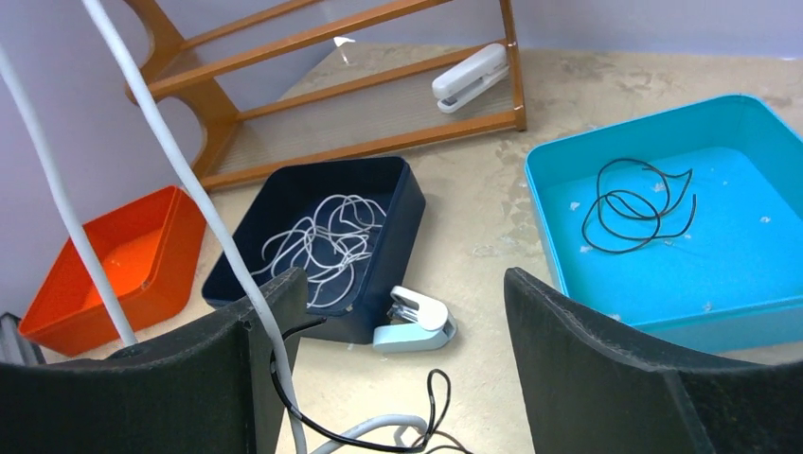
Which is farther from the fingertips of the gripper in this image, the teal bin near (x=704, y=288) or the navy tray near (x=377, y=179)? The navy tray
From the camera's view, to reach the teal bin near (x=704, y=288), which way must the white stapler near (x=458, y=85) travel horizontally? Right
Is it true that advancing the gripper 30 centimeters would make its fingertips undershoot the white stapler? (yes/no) Yes
